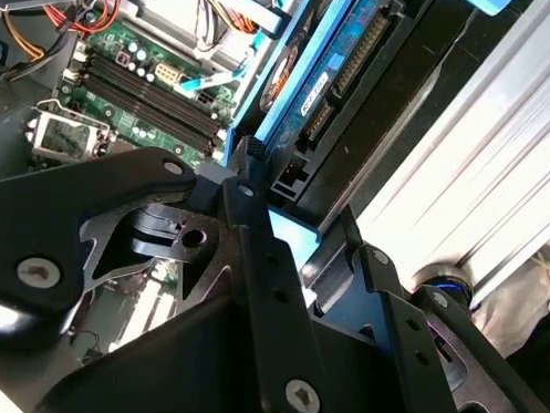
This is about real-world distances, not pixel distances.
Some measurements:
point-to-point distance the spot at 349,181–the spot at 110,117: 13 in
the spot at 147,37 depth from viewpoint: 15 in
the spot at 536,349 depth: 30 in
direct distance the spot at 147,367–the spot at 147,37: 15 in
